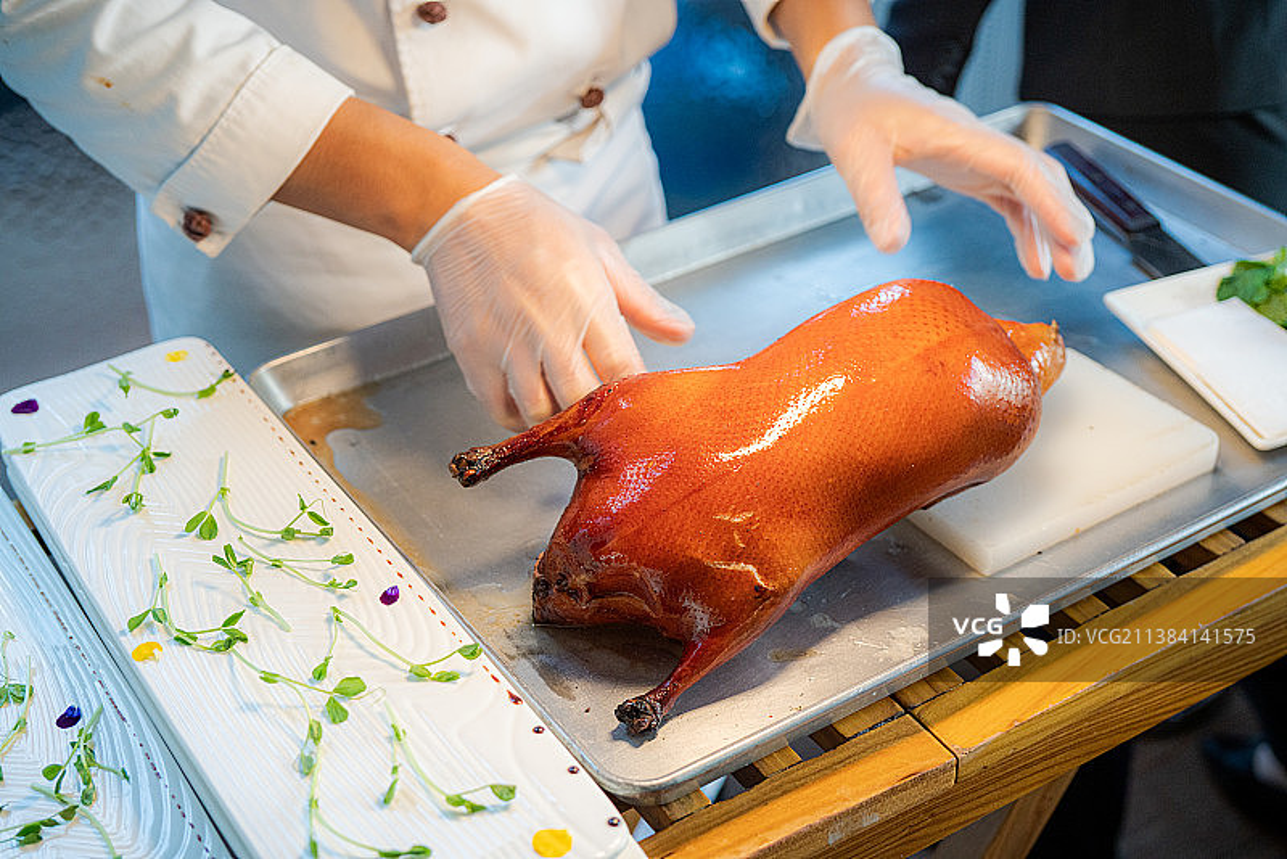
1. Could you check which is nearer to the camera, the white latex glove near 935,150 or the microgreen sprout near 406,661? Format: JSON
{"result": "microgreen sprout"}
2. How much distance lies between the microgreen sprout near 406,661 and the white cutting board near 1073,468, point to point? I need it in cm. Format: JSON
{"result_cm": 41.3}
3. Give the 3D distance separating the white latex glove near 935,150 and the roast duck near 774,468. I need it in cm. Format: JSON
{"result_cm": 34.9}
